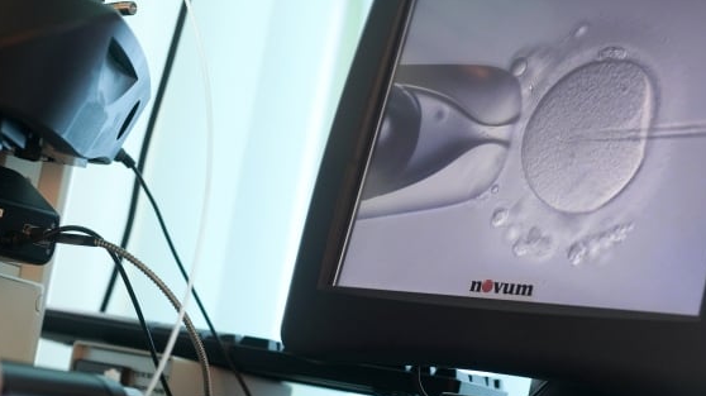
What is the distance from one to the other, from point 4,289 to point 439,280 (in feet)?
1.22

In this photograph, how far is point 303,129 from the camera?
5.73 feet

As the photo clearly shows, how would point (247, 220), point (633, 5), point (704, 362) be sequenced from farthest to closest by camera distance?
point (247, 220), point (633, 5), point (704, 362)

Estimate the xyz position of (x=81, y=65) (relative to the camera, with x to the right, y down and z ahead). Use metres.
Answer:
(-0.17, -0.09, 0.74)

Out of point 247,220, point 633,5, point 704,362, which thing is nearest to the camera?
point 704,362

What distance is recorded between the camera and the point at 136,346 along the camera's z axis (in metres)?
1.27

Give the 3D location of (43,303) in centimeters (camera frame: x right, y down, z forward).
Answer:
(-28, 9, 103)

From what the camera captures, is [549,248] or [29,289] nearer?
[549,248]

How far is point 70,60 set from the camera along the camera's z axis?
0.73 m

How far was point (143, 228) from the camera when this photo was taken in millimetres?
1821

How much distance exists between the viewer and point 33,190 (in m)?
0.95

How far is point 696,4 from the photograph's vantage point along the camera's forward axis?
0.85 m

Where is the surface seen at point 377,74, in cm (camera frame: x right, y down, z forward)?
(2, -11, 102)

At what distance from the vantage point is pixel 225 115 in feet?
5.94

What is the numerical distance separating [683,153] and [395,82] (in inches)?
11.2

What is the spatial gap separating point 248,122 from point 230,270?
0.23 metres

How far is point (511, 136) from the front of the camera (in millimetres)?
905

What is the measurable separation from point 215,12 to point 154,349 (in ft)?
2.71

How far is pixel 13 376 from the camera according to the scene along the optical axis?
51cm

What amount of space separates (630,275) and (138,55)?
1.25 feet

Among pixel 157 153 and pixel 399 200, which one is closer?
pixel 399 200

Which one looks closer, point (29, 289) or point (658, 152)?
point (658, 152)

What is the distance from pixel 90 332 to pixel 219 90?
589 millimetres
